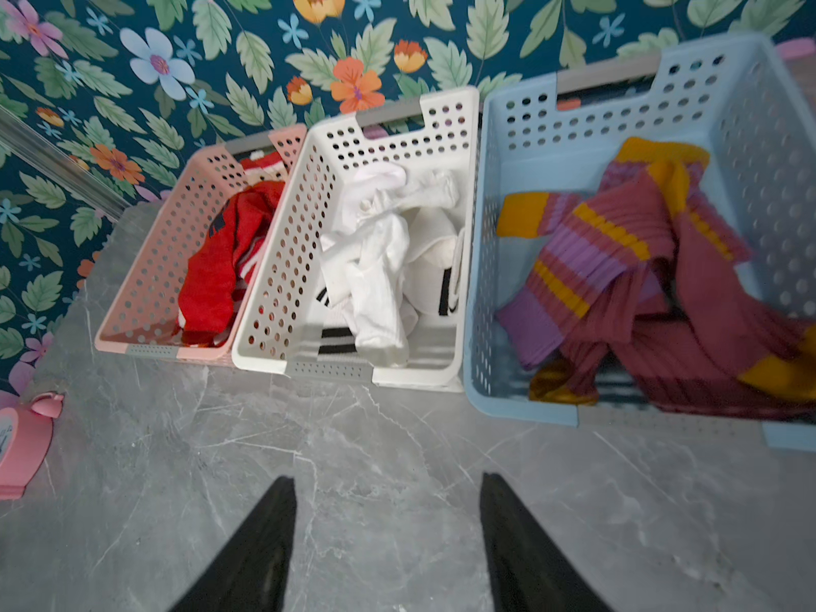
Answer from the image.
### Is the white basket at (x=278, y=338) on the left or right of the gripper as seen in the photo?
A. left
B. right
A

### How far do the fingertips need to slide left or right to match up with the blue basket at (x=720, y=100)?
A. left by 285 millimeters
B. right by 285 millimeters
B

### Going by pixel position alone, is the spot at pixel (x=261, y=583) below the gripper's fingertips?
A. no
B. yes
B

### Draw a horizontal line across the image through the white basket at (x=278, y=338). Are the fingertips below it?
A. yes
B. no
A

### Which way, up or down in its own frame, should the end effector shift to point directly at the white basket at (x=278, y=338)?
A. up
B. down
B

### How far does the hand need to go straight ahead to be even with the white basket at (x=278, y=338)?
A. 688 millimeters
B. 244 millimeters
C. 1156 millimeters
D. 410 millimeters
B

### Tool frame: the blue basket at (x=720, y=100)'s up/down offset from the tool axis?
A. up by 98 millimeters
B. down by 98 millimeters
A

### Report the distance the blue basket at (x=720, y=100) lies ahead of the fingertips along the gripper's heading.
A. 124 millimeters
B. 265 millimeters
B

